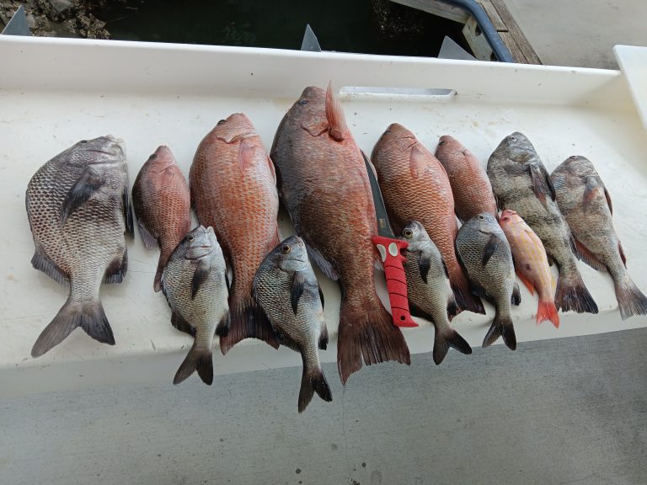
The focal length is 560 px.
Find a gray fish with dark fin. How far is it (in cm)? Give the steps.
Pixel: (80, 232)
Endpoints: (60, 342), (87, 140)
Size in pixels = √((87 - 60)² + (342 - 140)²) = 204 px
Actual size ≈ 36.0 cm
Depth = focal length × actual size / size in pixels = 560 × 36.0 / 204 = 98.8 cm
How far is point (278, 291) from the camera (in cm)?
93.7
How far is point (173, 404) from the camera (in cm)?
120.7
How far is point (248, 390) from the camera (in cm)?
125.1
